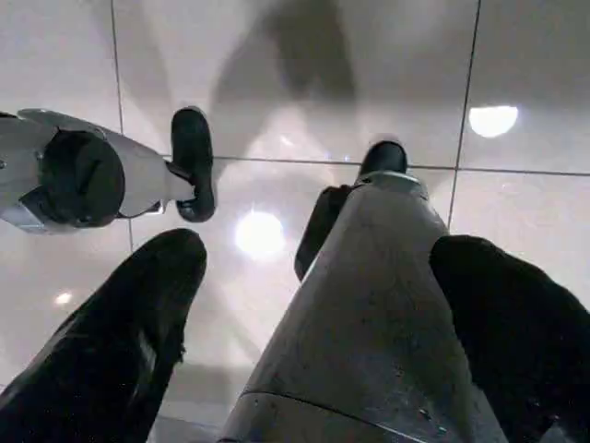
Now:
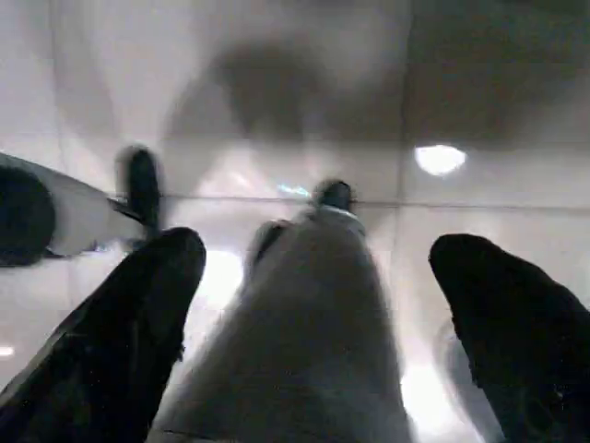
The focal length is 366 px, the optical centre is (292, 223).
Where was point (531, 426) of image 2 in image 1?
on the gripper
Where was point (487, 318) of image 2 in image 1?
on the gripper
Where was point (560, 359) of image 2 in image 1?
on the gripper
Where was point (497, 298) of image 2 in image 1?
on the gripper
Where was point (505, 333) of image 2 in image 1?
on the gripper
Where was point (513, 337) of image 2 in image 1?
on the gripper
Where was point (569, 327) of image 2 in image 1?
on the gripper
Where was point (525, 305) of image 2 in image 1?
on the gripper
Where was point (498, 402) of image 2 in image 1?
on the gripper
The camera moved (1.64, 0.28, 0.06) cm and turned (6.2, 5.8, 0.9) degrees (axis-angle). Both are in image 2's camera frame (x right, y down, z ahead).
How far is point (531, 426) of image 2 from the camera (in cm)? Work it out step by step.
Same point in image 1: it moves with the camera, so can't triangulate
Depth: about 6.7 cm
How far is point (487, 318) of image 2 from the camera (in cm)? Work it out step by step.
Same point in image 1: it moves with the camera, so can't triangulate
Depth: about 7.9 cm
